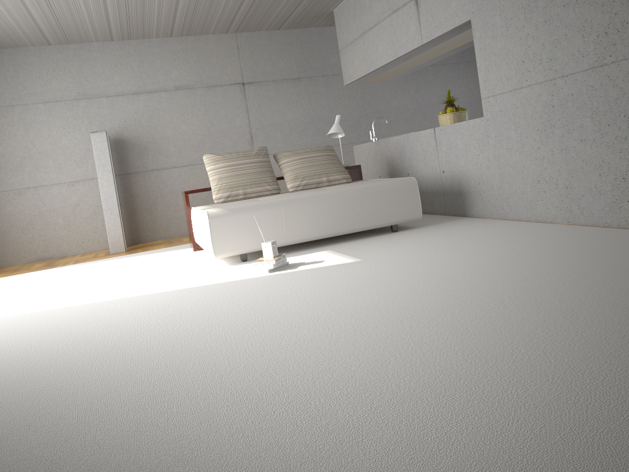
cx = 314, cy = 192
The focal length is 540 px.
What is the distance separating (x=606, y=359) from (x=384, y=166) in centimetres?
589

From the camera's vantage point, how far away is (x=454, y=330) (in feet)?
7.52

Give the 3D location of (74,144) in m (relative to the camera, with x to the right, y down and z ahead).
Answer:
(-3.62, -0.73, 8.18)

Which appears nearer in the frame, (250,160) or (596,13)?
(596,13)

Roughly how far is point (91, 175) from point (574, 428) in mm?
8012

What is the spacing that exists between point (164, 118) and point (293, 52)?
2.43m

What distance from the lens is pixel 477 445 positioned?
54.9 inches

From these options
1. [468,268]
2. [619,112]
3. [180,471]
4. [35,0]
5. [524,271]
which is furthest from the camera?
[35,0]

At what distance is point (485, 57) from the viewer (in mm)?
5137

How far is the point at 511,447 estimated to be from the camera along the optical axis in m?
1.36

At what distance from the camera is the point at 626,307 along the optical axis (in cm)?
226

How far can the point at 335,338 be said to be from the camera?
2.42 m

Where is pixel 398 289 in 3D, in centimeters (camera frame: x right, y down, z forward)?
(49, 56, 314)

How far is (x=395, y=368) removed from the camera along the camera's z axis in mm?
1978

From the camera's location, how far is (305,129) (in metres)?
9.29

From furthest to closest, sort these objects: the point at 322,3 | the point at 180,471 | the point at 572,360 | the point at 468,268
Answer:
the point at 322,3 → the point at 468,268 → the point at 572,360 → the point at 180,471

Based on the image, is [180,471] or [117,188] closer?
[180,471]

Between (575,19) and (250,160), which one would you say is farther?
(250,160)

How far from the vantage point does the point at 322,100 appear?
9.38m

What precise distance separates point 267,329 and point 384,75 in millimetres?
5969

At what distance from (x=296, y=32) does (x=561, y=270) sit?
7.19m

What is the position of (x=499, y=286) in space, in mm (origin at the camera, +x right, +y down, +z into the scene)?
(983, 496, 2883)

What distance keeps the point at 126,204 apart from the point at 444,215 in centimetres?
490
